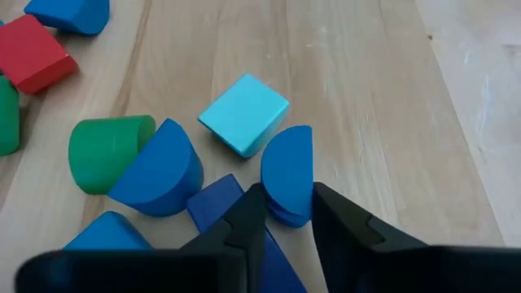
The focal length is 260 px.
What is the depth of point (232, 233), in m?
0.064
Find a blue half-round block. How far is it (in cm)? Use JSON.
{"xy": [78, 16], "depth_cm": 15.1}
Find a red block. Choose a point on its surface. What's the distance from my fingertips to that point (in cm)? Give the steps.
Where the fingertips would meet: at (287, 192), depth ≈ 10.9 cm
Red block: at (37, 62), depth ≈ 13.6 cm
Ahead = object depth - fingertip depth = 13.6 - 10.9 = 2.7 cm
Right of the fingertips ≈ -12.7 cm
Down from the fingertips ≈ -6.3 cm
Total distance = √(ahead² + right² + down²) = √(2.7² + (-12.7)² + (-6.3)²) = 14.4 cm
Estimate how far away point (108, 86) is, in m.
0.154
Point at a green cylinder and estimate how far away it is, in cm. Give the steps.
Position in the image: (107, 142)
Edges: (74, 179), (126, 117)
Span in pixels = √((126 - 74)² + (179 - 117)²) = 81 px
Physical span ≈ 3.6 cm
Depth = focal length · physical span / span in pixels = 260 · 3.6 / 81 = 11.6 cm
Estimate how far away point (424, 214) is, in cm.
12.8
